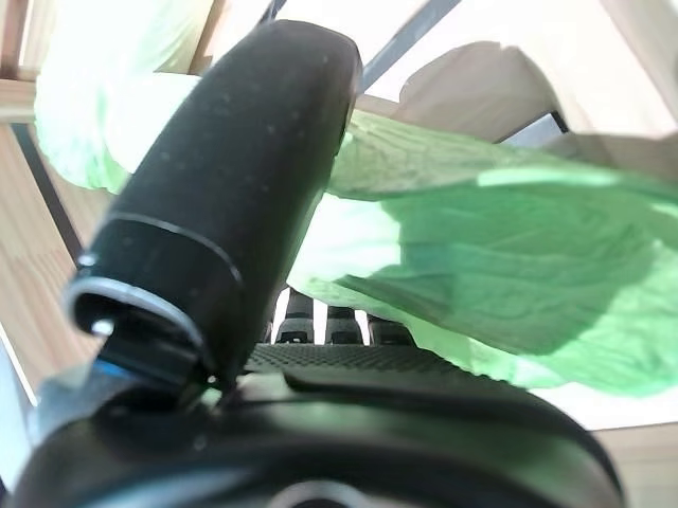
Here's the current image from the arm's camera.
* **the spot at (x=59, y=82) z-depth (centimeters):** 21.3
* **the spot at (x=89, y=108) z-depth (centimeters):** 21.7
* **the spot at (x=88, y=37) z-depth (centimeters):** 19.8
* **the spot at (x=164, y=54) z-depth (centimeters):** 20.6
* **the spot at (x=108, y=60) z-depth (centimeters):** 20.3
